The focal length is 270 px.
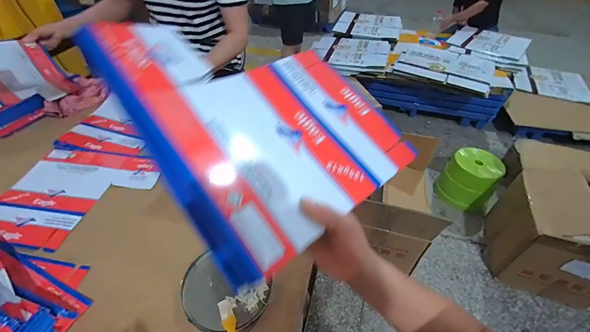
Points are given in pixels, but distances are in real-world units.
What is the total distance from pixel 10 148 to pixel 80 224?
1.455 ft

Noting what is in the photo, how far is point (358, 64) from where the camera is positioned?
1.790 meters

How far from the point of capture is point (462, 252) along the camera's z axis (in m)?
1.359

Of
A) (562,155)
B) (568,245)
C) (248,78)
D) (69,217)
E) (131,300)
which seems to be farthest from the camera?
(562,155)

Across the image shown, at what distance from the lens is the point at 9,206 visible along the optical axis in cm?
62.6

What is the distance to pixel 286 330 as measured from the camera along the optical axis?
46.5cm

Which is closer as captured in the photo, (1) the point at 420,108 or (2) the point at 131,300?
(2) the point at 131,300

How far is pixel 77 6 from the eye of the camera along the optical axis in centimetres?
191.7

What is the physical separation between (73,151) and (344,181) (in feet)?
2.678

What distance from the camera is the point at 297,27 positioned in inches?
81.95

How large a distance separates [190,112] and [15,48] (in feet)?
3.471

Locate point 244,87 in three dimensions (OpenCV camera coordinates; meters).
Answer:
(-0.068, -0.105, 0.362)

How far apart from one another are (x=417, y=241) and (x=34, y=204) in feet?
3.681

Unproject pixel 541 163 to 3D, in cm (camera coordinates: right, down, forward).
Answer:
(120.9, -1.5, 131.9)

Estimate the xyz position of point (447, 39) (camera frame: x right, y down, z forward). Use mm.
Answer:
(1258, -1040, 2221)

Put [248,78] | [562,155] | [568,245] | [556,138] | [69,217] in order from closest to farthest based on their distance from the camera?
[248,78]
[69,217]
[568,245]
[562,155]
[556,138]

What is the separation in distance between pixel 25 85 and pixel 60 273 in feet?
2.413

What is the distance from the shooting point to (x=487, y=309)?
3.826 feet

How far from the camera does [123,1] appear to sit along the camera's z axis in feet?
3.161

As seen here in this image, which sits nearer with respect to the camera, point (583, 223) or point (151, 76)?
point (151, 76)

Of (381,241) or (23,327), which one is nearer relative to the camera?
(23,327)

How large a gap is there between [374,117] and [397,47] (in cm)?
206.1

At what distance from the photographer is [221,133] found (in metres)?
0.305
